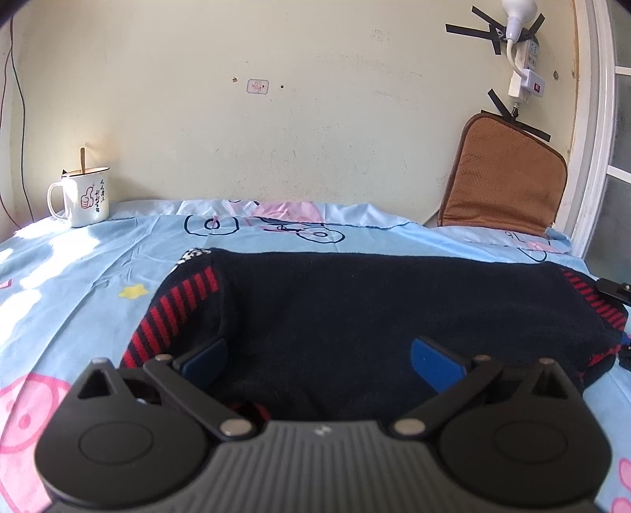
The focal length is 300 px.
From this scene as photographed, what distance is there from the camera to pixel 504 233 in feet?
1.631

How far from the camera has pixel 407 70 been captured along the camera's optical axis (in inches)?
15.60

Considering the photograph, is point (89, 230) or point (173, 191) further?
point (173, 191)

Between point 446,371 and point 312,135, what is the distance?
42.6cm

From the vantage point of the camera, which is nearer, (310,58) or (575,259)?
(310,58)

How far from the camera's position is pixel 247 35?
337 mm

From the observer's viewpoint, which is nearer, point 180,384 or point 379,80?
point 180,384

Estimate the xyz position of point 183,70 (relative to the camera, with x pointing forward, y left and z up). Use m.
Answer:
(0.346, 0.219, 0.317)

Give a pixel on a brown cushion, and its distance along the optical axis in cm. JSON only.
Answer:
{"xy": [505, 178], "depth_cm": 48.5}

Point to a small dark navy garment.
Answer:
[374, 311]

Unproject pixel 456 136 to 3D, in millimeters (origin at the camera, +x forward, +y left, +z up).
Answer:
(460, -246, 248)

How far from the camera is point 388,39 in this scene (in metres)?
0.366

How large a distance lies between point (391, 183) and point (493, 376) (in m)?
0.460

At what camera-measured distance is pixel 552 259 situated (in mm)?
419

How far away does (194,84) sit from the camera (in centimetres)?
36.2

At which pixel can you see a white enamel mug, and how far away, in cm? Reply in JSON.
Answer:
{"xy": [81, 197], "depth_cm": 31.9}

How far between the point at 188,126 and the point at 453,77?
1.527ft

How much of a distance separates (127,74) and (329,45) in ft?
1.108

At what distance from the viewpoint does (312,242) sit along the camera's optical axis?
1.209 ft

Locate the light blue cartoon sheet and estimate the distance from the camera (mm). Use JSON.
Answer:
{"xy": [79, 283], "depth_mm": 207}

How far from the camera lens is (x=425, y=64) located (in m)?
0.393
